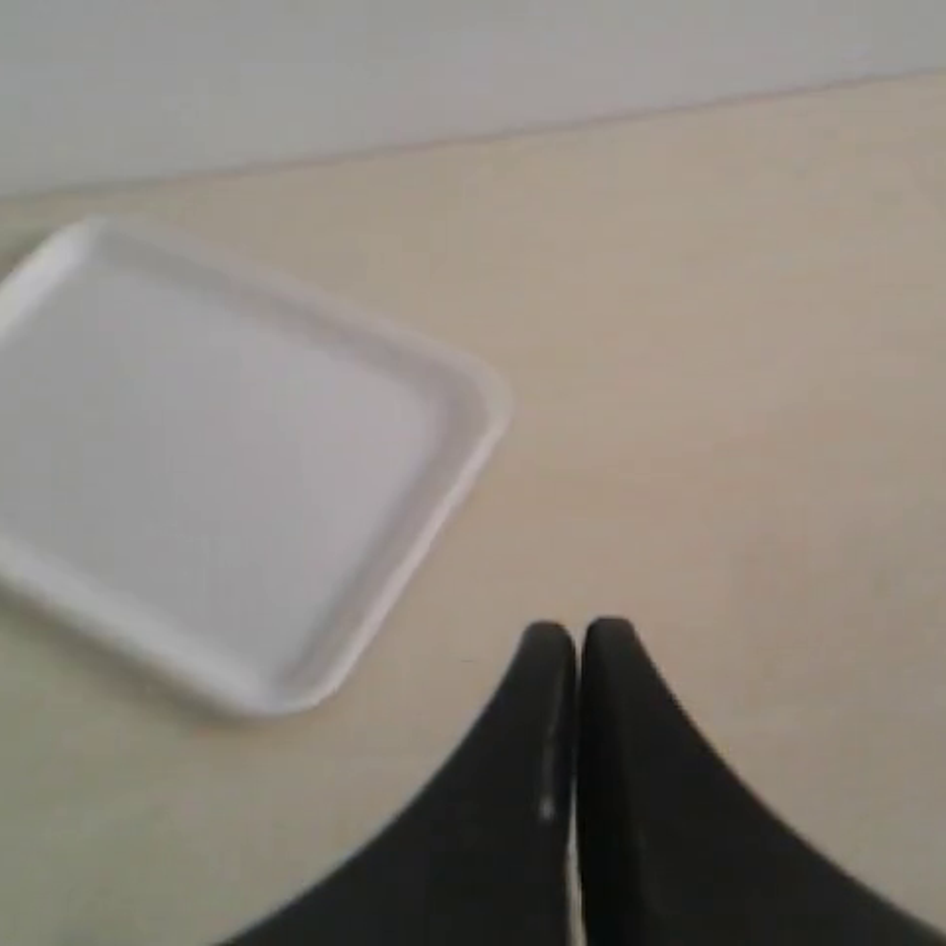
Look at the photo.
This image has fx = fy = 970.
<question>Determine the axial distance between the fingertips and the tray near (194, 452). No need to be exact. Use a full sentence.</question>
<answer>The approach-axis offset between the TCP and the tray near (194, 452) is 32 centimeters.</answer>
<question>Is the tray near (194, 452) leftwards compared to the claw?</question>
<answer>Yes.</answer>
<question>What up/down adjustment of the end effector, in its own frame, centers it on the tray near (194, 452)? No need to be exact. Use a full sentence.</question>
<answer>The TCP, moving up or down in gripper coordinates to center on the tray near (194, 452), needs to go 10 centimeters down.</answer>
